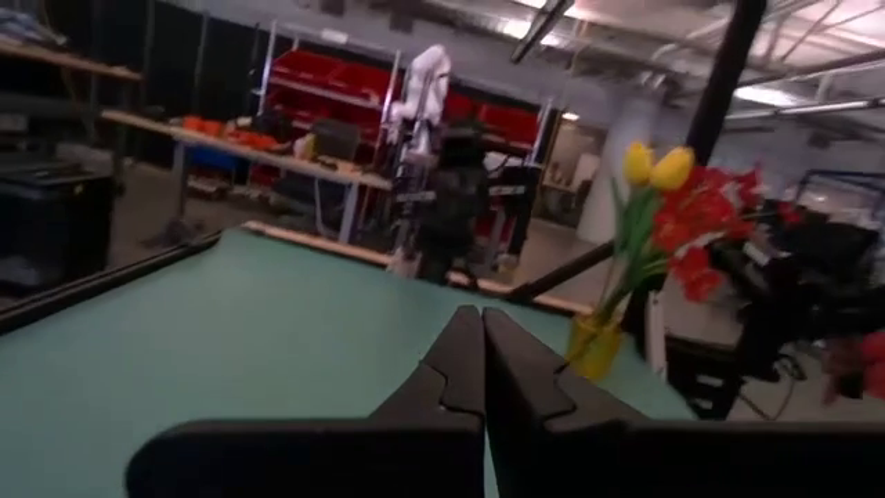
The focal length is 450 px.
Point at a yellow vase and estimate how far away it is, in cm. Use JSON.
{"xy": [595, 338], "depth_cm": 61.8}
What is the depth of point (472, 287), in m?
0.835
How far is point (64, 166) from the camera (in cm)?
228.8
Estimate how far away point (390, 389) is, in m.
0.472
